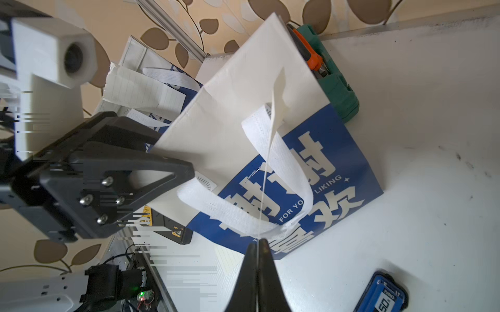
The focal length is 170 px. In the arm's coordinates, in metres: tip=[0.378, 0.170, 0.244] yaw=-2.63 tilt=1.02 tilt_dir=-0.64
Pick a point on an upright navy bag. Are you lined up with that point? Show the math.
Upright navy bag: pixel (324, 167)
Going straight down, the gripper lands at: (337, 244)
Gap right in the picture ≈ 0.024 m (as if seen from straight overhead; perspective puts the point's pixel left of the landing spot)
Gap up in the picture ≈ 0.070 m
Picture right, in the arm's axes = (cos(yaw), sin(yaw)) = (cos(-2.63), sin(-2.63)) = (-0.872, -0.490)
Picture up, in the arm's axes = (-sin(yaw), cos(yaw)) = (0.490, -0.872)
Move = gap right · picture right + gap up · picture up = 0.024 · (-0.872, -0.490) + 0.070 · (0.490, -0.872) = (0.013, -0.073) m
Goal = tip + move = (0.378, 0.170) + (0.013, -0.073) = (0.391, 0.097) m
Length of the move = √(0.013² + (-0.073)²) = 0.074 m
Lined up (within 0.02 m)? 0.074 ≥ 0.02, so no
